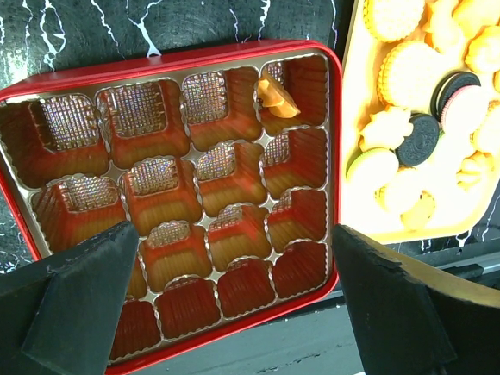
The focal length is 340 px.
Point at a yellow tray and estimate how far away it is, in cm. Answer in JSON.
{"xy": [459, 209], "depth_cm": 36.2}
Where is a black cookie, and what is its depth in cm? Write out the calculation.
Position in the image: (417, 146)
Opposite edges: (407, 166), (430, 116)
Span in pixels = sqrt((430 - 407)**2 + (166 - 116)**2) = 55 px
True span ~ 4.6 cm
Distance = focal length * true span / span in pixels = 340 * 4.6 / 55 = 28.4 cm
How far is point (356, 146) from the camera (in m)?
0.277
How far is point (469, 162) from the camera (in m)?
0.333
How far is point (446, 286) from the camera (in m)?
0.079
